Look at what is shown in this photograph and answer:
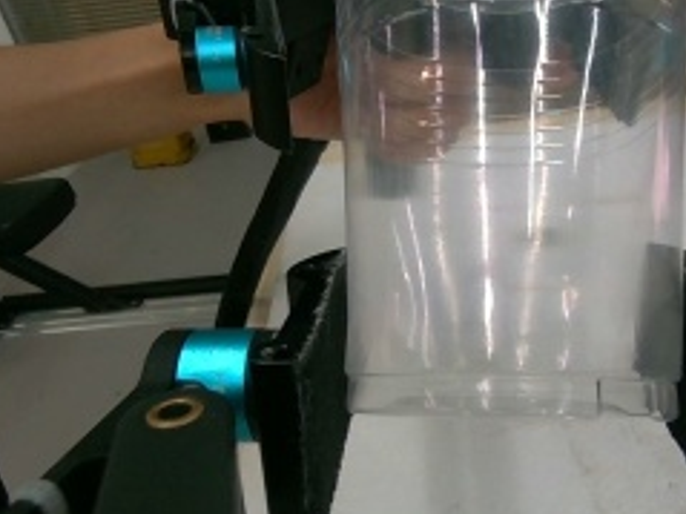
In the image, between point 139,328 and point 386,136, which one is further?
point 139,328

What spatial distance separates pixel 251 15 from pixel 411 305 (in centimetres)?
13.5

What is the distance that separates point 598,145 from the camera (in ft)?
0.261

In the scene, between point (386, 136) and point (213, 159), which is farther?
point (213, 159)

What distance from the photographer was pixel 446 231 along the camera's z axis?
85 millimetres

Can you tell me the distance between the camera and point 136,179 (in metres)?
2.298

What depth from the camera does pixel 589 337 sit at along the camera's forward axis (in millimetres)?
81

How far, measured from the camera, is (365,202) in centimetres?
9.0

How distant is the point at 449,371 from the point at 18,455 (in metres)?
1.340

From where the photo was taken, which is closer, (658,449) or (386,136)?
(386,136)

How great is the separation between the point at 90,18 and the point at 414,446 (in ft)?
8.516

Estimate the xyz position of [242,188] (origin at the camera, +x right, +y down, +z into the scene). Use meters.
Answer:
(-0.313, -0.220, 2.081)

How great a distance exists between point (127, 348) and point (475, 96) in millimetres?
1459

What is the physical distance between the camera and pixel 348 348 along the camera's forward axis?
0.303 ft

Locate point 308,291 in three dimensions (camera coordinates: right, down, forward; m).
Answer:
(-0.005, 0.005, 0.094)

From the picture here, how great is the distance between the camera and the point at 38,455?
1.216m

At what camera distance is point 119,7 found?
245.7 cm
